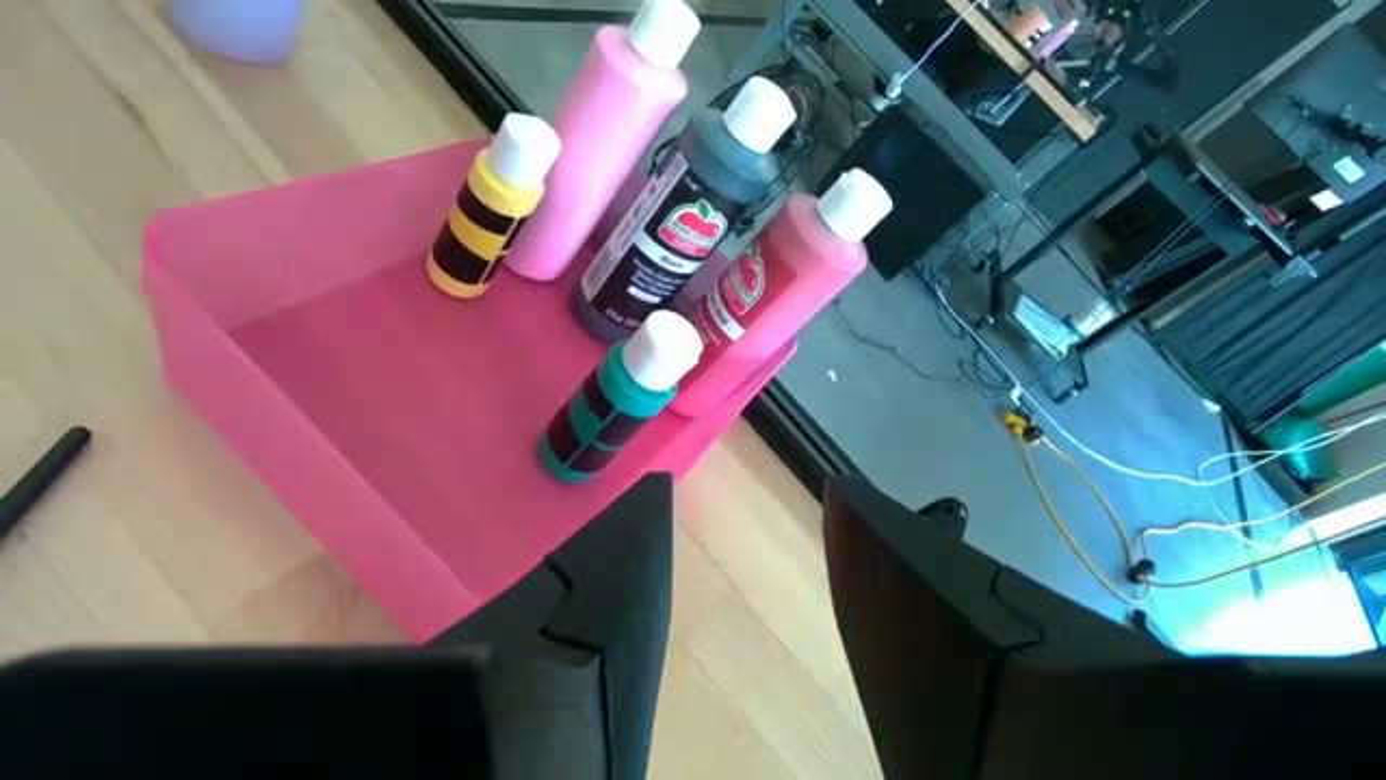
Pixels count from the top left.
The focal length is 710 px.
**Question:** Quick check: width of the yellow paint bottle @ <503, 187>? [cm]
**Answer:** 3.1 centimeters

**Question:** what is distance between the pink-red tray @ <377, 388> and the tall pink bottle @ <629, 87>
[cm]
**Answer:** My estimate is 17.6 centimeters.

